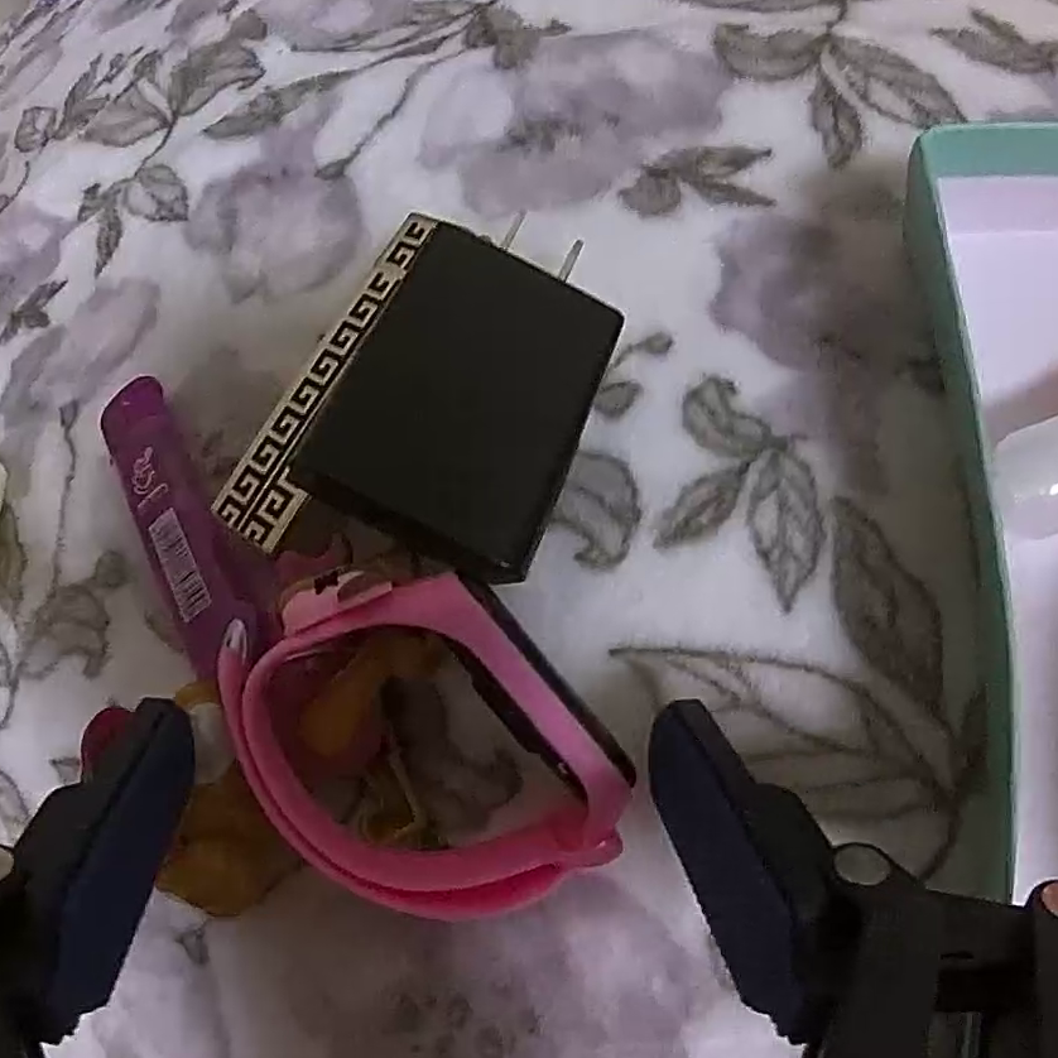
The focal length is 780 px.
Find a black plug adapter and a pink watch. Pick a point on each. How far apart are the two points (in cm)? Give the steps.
Black plug adapter: at (456, 413), depth ~ 12.4 cm
Pink watch: at (498, 875), depth ~ 11.1 cm
Offset across the image ~ 7.3 cm
Depth offset = 12.4 - 11.1 = 1.3 cm
Distance = sqrt(offset across the image**2 + depth offset**2) = sqrt(7.3**2 + 1.3**2) = 7.4 cm
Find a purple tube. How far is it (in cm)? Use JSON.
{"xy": [211, 578], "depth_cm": 16.2}
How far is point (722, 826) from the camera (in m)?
0.086
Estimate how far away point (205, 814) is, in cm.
12.4
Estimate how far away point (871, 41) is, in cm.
14.5
